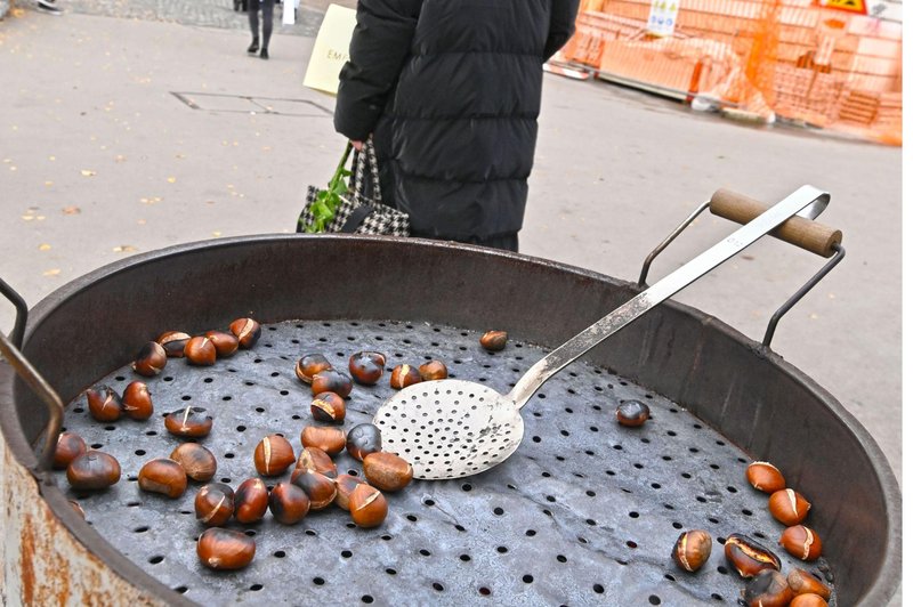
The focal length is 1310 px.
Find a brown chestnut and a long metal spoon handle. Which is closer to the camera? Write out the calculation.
Brown chestnut: pixel (225, 549), depth ~ 76.0 cm
Long metal spoon handle: pixel (664, 290), depth ~ 92.7 cm
Depths: 76.0 < 92.7
Answer: brown chestnut
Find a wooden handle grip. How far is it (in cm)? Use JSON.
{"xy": [785, 231], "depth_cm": 98.2}
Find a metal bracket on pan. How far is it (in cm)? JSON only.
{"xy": [781, 308], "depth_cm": 92.9}
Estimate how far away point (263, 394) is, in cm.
94.1
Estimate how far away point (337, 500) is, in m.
0.831
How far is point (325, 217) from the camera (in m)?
1.418
